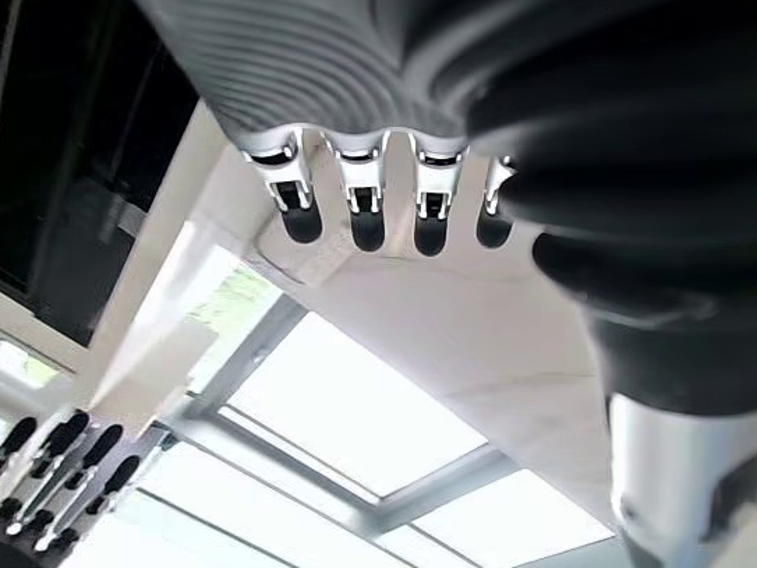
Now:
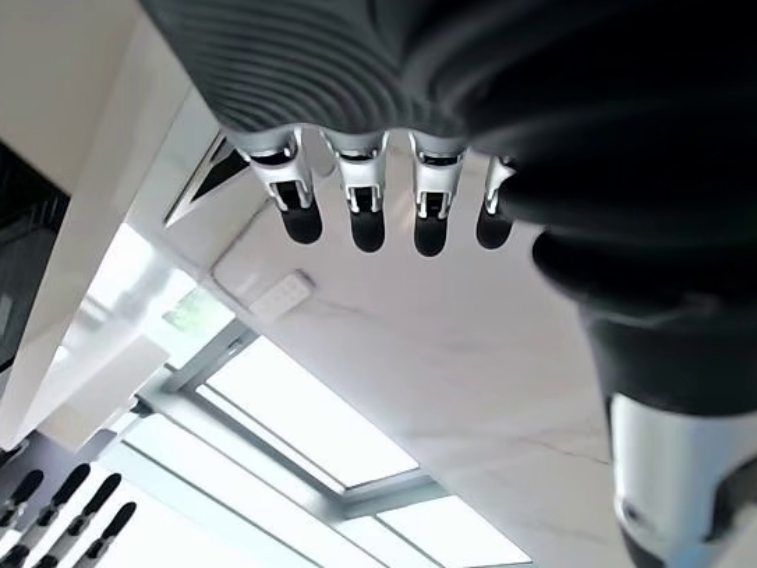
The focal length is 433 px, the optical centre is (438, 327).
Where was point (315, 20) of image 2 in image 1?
on the gripper
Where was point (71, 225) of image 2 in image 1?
hidden
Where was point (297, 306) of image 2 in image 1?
[342, 265]
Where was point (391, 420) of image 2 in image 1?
[441, 383]
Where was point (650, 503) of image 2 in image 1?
on the gripper
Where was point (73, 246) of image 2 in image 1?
hidden
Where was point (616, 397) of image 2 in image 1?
on the gripper
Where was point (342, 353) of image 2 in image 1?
[388, 313]
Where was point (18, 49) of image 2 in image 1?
out of view
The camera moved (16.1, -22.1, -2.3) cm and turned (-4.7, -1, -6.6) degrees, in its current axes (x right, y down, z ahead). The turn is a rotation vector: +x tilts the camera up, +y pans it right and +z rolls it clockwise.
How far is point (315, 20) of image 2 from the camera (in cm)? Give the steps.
Same point in image 1: it moves with the camera, so can't triangulate
Estimated depth ≈ 6.5 cm
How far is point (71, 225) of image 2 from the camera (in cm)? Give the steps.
Same point in image 1: hidden, so can't triangulate
Estimated depth ≈ 35.5 cm
